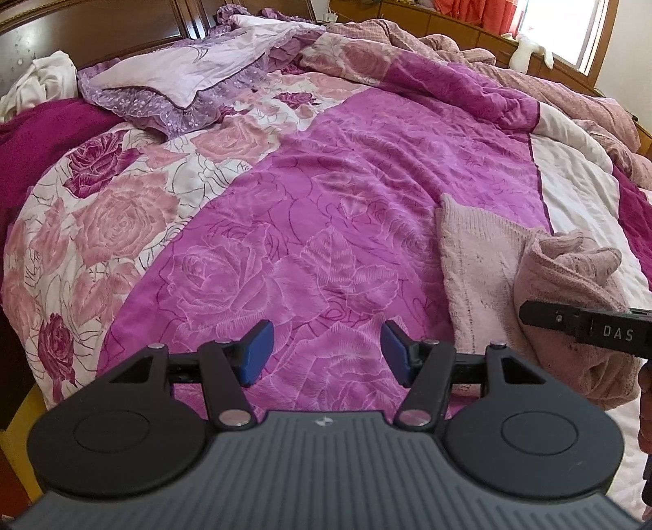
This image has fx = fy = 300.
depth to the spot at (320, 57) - 25.2 inches
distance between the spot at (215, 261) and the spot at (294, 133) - 9.5 inches
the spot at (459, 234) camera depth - 10.6 inches
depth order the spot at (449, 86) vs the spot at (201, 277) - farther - The spot at (449, 86)
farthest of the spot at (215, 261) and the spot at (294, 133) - The spot at (294, 133)
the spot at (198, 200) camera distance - 11.2 inches
